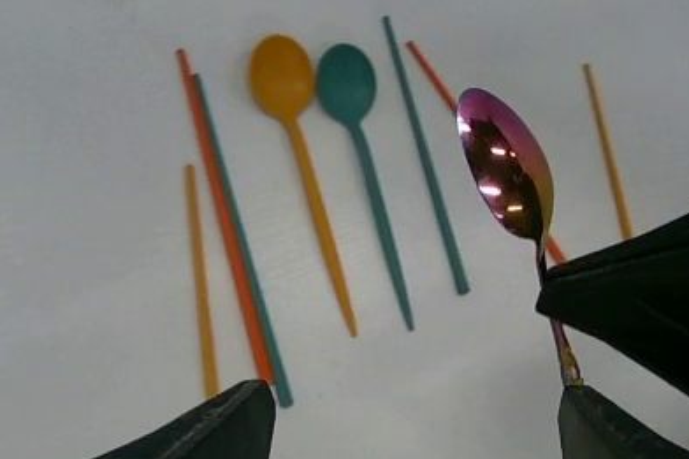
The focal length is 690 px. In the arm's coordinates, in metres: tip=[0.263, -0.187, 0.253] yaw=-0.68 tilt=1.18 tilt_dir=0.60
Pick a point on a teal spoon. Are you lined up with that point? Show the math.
Teal spoon: at (345, 80)
Spot straight below the gripper: (161, 432)
Error right in the image: about 0.081 m
Error up in the image: about 0.207 m
Image right, in the arm's axes = (cos(yaw), sin(yaw)) = (cos(-0.68), sin(-0.68)) = (0.778, -0.629)
Image up, in the arm's axes = (-sin(yaw), cos(yaw)) = (0.629, 0.778)
Move = error right * image right + error up * image up = 0.081 * (0.778, -0.629) + 0.207 * (0.629, 0.778) = (0.193, 0.110) m
Goal = tip + move = (0.263, -0.187) + (0.193, 0.110) = (0.456, -0.077) m
Distance to move = sqrt(0.193^2 + 0.110^2) = 0.222 m
Lined up (within 0.02 m)? 0.222 >= 0.02, so no
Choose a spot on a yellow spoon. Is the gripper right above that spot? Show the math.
Yellow spoon: at (282, 78)
Spot straight below the gripper: (161, 432)
Error right in the image: about 0.044 m
Error up in the image: about 0.197 m
Image right, in the arm's axes = (cos(yaw), sin(yaw)) = (cos(-0.68), sin(-0.68)) = (0.778, -0.629)
Image up, in the arm's axes = (-sin(yaw), cos(yaw)) = (0.629, 0.778)
Move = error right * image right + error up * image up = 0.044 * (0.778, -0.629) + 0.197 * (0.629, 0.778) = (0.158, 0.126) m
Goal = tip + move = (0.263, -0.187) + (0.158, 0.126) = (0.421, -0.061) m
Distance to move = sqrt(0.158^2 + 0.126^2) = 0.202 m
Lined up (within 0.02 m)? 0.202 >= 0.02, so no
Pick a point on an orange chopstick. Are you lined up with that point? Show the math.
Orange chopstick: at (255, 333)
Spot straight below the gripper: (161, 432)
Error right in the image: about 0.043 m
Error up in the image: about 0.054 m
Image right, in the arm's axes = (cos(yaw), sin(yaw)) = (cos(-0.68), sin(-0.68)) = (0.778, -0.629)
Image up, in the arm's axes = (-sin(yaw), cos(yaw)) = (0.629, 0.778)
Move = error right * image right + error up * image up = 0.043 * (0.778, -0.629) + 0.054 * (0.629, 0.778) = (0.067, 0.015) m
Goal = tip + move = (0.263, -0.187) + (0.067, 0.015) = (0.330, -0.172) m
Distance to move = sqrt(0.067^2 + 0.015^2) = 0.069 m
Lined up (within 0.02 m)? 0.069 >= 0.02, so no
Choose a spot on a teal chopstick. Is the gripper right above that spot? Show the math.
Teal chopstick: at (406, 95)
Spot straight below the gripper: (161, 432)
Error right in the image: about 0.131 m
Error up in the image: about 0.219 m
Image right, in the arm's axes = (cos(yaw), sin(yaw)) = (cos(-0.68), sin(-0.68)) = (0.778, -0.629)
Image up, in the arm's axes = (-sin(yaw), cos(yaw)) = (0.629, 0.778)
Move = error right * image right + error up * image up = 0.131 * (0.778, -0.629) + 0.219 * (0.629, 0.778) = (0.240, 0.088) m
Goal = tip + move = (0.263, -0.187) + (0.240, 0.088) = (0.503, -0.099) m
Distance to move = sqrt(0.240^2 + 0.088^2) = 0.256 m
Lined up (within 0.02 m)? 0.256 >= 0.02, so no
